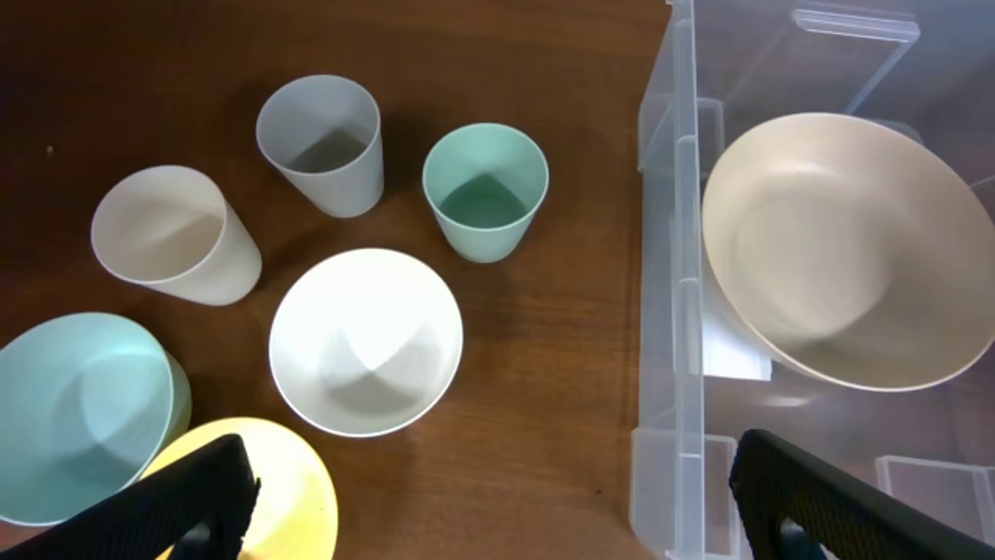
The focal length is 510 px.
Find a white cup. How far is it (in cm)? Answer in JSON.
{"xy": [319, 115], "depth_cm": 35.8}
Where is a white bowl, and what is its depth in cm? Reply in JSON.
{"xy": [367, 324], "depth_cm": 36.2}
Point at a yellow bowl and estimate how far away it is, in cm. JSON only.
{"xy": [291, 531], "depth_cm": 31.9}
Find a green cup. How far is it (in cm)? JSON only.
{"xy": [485, 176], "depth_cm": 37.4}
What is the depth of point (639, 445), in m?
0.323
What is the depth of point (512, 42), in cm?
45.7
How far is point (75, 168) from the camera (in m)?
0.398
